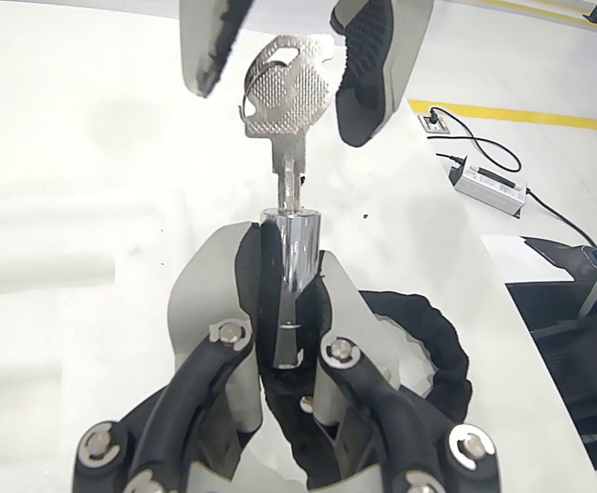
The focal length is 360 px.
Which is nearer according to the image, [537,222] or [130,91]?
[130,91]

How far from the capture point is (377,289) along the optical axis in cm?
30.6

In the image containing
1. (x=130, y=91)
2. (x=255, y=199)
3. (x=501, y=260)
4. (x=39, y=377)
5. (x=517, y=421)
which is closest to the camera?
(x=39, y=377)

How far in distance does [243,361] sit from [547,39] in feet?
11.76

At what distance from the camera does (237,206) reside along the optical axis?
0.33 m

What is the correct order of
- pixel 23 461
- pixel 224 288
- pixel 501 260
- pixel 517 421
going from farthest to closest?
1. pixel 501 260
2. pixel 517 421
3. pixel 23 461
4. pixel 224 288

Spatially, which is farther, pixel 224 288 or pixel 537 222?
pixel 537 222

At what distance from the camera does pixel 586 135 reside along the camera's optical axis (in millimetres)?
1901

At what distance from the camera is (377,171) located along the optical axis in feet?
1.34

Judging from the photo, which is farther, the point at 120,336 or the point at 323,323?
the point at 120,336

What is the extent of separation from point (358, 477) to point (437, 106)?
1.94 m

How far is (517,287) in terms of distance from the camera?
0.66 m

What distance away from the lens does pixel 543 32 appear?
2.75m

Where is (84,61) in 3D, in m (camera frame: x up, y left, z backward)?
(0.217, 0.250, -0.408)

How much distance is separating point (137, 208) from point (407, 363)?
232mm

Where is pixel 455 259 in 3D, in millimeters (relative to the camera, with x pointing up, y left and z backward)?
(-13, -153, -349)

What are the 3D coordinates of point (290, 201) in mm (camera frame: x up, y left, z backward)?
(13, 2, -107)

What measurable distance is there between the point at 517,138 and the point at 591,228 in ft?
1.79

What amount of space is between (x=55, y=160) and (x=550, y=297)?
0.80 m

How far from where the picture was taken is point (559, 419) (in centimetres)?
26.7

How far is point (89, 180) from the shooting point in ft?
1.00

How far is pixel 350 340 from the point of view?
0.283 ft

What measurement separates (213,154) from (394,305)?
8.98 inches
